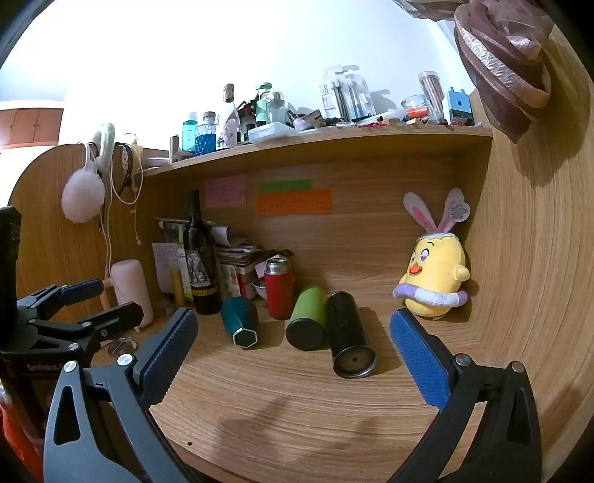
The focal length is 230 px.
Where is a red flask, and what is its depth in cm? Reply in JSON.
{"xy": [279, 275], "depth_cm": 46.6}
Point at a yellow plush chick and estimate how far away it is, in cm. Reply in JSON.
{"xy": [438, 269], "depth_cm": 36.8}
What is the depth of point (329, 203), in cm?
56.3
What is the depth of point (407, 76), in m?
0.43
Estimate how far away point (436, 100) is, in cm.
35.4
